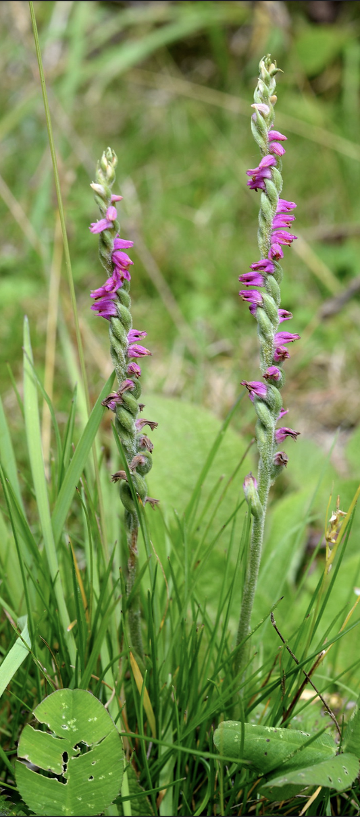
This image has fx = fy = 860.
[request] What's the physical length of the spiral flower arrangement at 270,324?
1) 17 cm
2) 35 cm
[reply] 1) 17 cm
